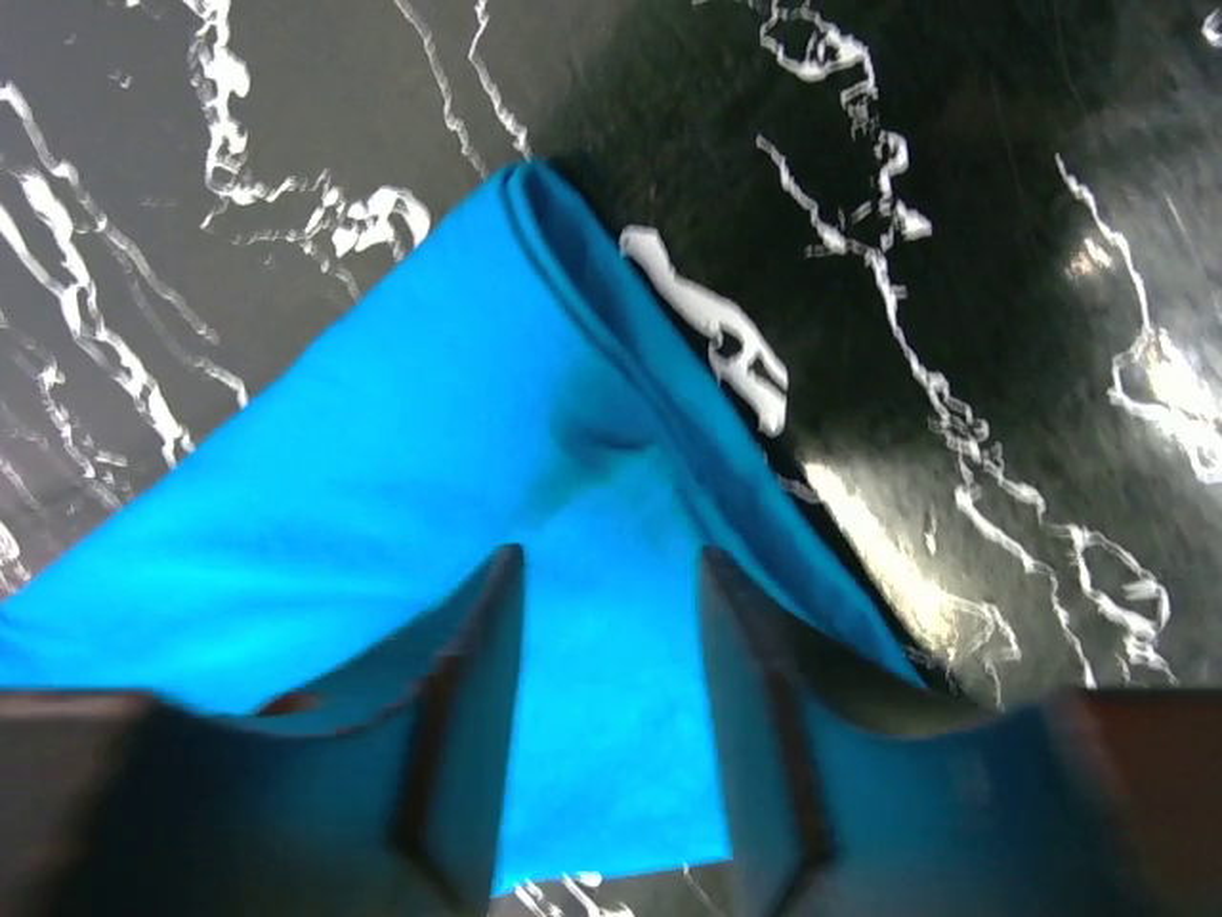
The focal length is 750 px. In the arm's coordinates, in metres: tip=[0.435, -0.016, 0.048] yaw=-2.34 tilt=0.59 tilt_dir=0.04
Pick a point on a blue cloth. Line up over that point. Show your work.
Blue cloth: pixel (510, 392)
Going straight down, the gripper lands at: (659, 506)
Offset right in the image ~ -0.039 m
Offset up in the image ~ 0.020 m
Image right, in the arm's axes = (cos(yaw), sin(yaw)) = (cos(-2.34), sin(-2.34)) = (-0.696, -0.718)
Image up, in the arm's axes = (-sin(yaw), cos(yaw)) = (0.718, -0.696)
Move = offset right * image right + offset up * image up = -0.039 * (-0.696, -0.718) + 0.020 * (0.718, -0.696) = (0.042, 0.014) m
Goal = tip + move = (0.435, -0.016) + (0.042, 0.014) = (0.477, -0.002) m
Distance to move = sqrt(0.042**2 + 0.014**2) = 0.044 m
Lined up before moving (within 0.02 m)? 0.044 >= 0.02, so no
